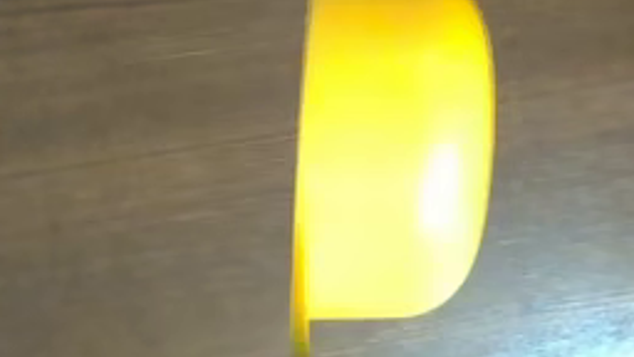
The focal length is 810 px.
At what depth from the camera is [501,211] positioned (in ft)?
1.332

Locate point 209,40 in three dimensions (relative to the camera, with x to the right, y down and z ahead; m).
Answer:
(-0.052, -0.067, 0.387)

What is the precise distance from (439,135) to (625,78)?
0.346 m

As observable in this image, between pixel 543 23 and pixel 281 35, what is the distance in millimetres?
137

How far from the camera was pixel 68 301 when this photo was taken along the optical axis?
37.7 centimetres

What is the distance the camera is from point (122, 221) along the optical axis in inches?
14.98

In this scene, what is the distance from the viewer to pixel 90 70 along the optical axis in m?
0.380

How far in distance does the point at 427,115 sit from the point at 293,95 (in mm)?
289

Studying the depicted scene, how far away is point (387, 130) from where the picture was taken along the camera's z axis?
4.13 inches

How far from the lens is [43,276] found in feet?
1.231

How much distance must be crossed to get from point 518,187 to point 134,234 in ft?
0.624

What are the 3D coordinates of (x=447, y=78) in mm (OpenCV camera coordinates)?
(18, -14, 108)

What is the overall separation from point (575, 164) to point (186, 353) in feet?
0.703

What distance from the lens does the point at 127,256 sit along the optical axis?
38.1 centimetres

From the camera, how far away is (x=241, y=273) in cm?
38.8

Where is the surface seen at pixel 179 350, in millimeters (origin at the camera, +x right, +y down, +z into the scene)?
(-64, 80, 383)

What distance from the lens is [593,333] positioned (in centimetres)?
41.2
